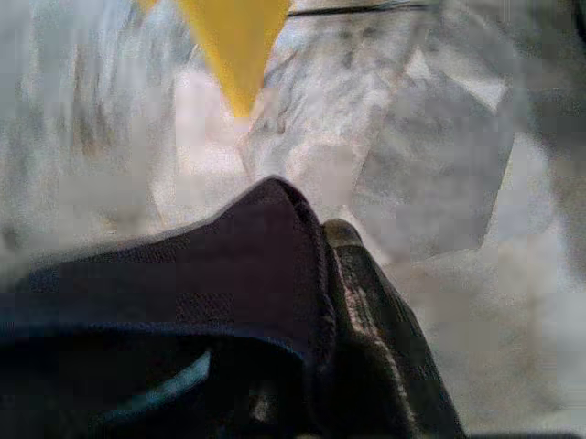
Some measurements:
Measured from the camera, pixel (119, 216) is 86.0 centimetres away.
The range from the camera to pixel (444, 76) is 90.7 centimetres.
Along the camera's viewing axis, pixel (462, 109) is 87.2 centimetres out.
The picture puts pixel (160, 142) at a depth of 92.5 centimetres.
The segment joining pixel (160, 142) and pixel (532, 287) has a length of 89.6 centimetres.
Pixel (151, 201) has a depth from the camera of 86.3 centimetres.
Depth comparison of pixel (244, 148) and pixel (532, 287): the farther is pixel (244, 148).
